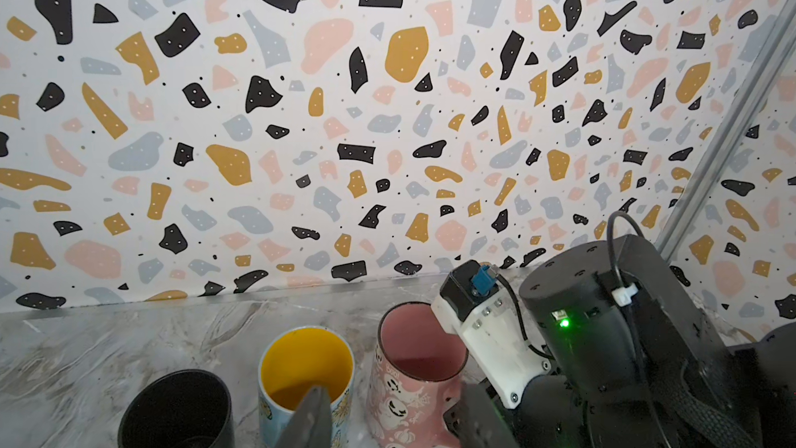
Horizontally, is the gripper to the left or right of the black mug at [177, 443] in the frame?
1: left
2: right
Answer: 2
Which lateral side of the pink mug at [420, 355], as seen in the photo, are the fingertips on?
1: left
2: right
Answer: 1
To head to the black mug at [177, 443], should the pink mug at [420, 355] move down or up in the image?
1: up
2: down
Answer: 2
